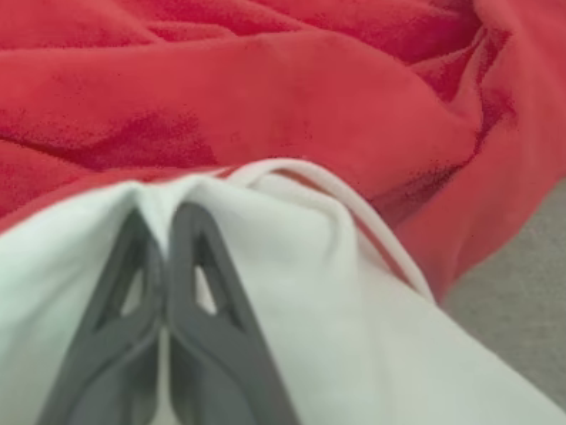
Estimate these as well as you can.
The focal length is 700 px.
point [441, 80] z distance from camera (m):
0.215
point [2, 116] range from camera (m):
0.146
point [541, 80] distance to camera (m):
0.188
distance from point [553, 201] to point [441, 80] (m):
0.068
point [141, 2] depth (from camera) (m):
0.218
